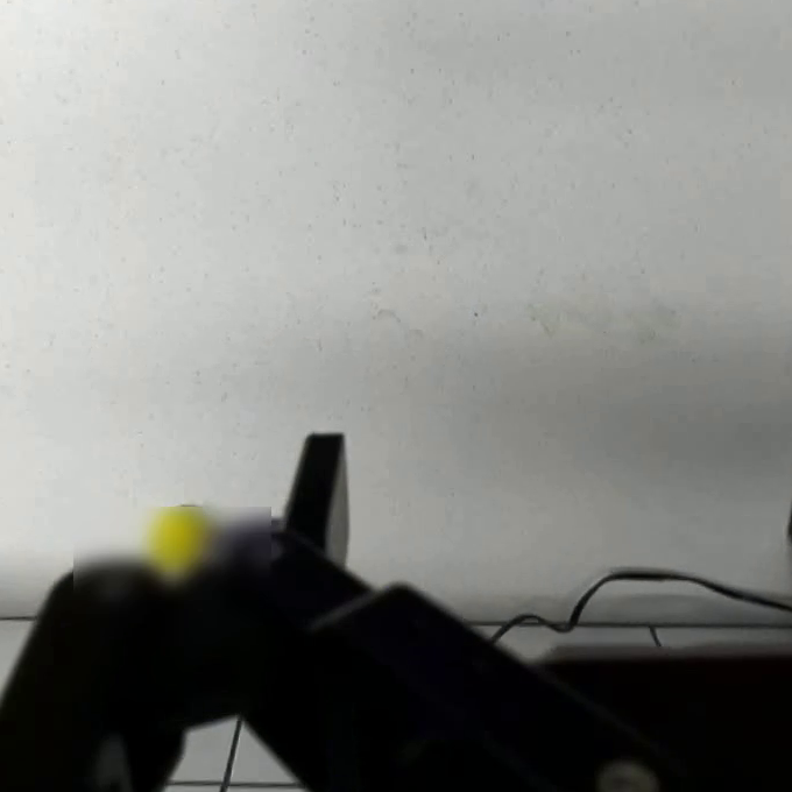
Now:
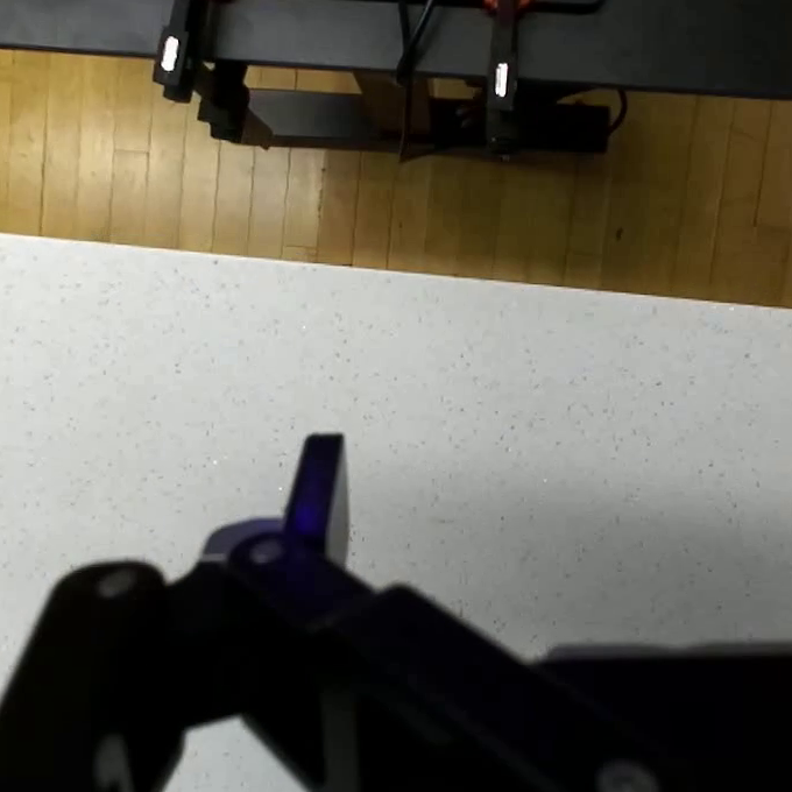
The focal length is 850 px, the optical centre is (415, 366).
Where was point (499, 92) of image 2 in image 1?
out of view
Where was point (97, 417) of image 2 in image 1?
[118, 103]
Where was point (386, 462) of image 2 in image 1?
[355, 120]
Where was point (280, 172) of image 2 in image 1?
out of view
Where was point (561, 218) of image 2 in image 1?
out of view
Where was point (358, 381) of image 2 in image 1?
[326, 53]
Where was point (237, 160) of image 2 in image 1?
out of view
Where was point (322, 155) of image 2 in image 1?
out of view
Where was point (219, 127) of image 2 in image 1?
out of view
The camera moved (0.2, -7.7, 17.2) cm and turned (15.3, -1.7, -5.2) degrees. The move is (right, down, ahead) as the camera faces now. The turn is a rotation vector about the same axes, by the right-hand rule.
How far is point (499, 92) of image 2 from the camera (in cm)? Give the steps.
Match in image 1: out of view, so can't triangulate
Depth by eye ≈ 49.1 cm
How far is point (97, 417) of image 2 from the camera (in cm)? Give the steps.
Match in image 1: (118, 103)
Lens distortion: small
With the camera's turn undone = (118, 103) rotated by (-15.3, 1.7, 5.2) degrees = (173, 316)
Disparity in y = 316 - 417 = -101 px
Pixels from centre = 316 - 366 = -50 px
Depth = (focal length · move down - pixels from centre · move ahead) / disparity = (850 · (-7.7) - (-50) · 17.2) / (-101) = (-6545 - (-860)) / (-101) = -5685 / (-101) = 56.3 cm
